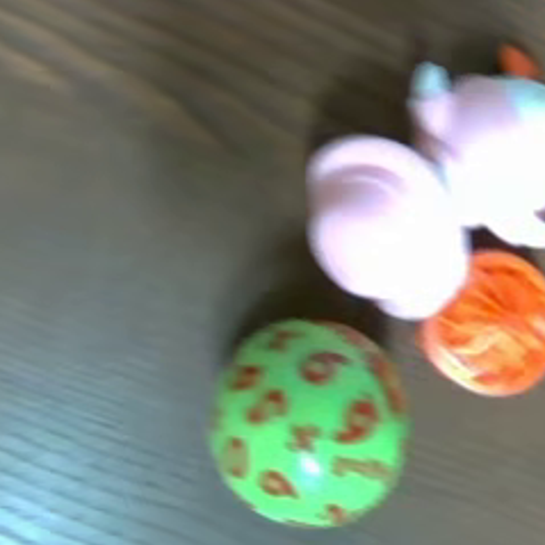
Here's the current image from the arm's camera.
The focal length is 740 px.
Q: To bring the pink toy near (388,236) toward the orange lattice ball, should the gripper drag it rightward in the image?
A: yes
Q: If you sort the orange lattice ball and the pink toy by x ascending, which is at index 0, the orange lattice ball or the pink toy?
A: the pink toy
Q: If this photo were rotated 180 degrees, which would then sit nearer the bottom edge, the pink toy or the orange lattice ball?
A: the pink toy
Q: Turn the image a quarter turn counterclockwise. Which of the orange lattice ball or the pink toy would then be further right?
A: the orange lattice ball
